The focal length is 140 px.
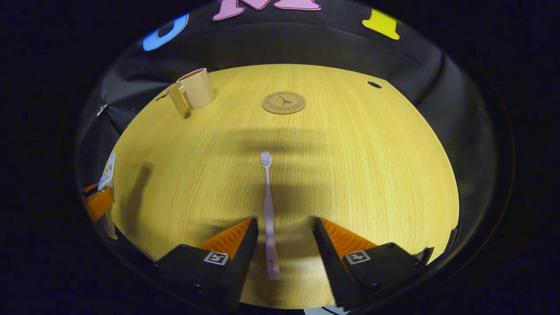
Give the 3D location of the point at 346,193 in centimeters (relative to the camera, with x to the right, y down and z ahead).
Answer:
(8.2, 4.6, 15.9)

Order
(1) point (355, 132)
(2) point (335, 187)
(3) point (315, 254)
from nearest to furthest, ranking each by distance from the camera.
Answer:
(3) point (315, 254), (2) point (335, 187), (1) point (355, 132)

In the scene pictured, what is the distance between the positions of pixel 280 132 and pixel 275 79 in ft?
0.772

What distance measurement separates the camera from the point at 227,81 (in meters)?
0.341

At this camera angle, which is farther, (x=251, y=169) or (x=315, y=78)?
(x=315, y=78)

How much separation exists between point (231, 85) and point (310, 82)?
0.710ft

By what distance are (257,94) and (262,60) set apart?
0.304 metres

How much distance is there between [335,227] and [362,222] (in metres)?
0.053

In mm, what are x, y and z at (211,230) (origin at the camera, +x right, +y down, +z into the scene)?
(-84, 95, 136)

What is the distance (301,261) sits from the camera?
0.116m

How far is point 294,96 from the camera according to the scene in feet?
0.889

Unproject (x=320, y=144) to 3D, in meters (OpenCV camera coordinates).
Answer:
(0.058, -0.029, 0.201)

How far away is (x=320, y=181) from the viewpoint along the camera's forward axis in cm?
17.0

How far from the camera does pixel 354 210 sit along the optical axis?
0.146m

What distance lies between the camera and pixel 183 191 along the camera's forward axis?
163 millimetres

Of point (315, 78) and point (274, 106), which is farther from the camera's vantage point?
point (315, 78)

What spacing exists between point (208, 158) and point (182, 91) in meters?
0.188

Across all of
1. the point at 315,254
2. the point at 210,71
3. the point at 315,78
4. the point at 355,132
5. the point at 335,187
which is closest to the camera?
the point at 315,254

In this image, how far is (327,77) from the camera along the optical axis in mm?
342

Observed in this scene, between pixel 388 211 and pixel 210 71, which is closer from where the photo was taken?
pixel 388 211

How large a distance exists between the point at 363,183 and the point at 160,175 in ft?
1.051

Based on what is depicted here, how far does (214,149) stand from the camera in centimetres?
20.2

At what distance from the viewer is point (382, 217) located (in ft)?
0.446
